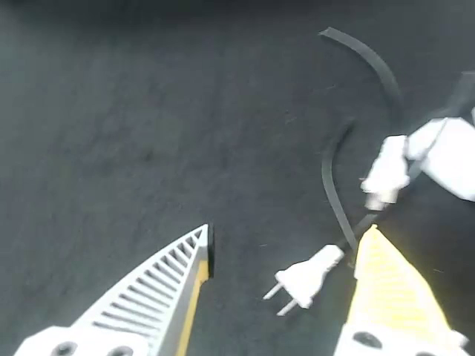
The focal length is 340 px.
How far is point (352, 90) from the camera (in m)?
0.255
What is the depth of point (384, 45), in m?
0.266
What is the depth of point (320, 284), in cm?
20.3
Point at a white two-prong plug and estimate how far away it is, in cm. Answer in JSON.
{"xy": [304, 280], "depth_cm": 19.7}
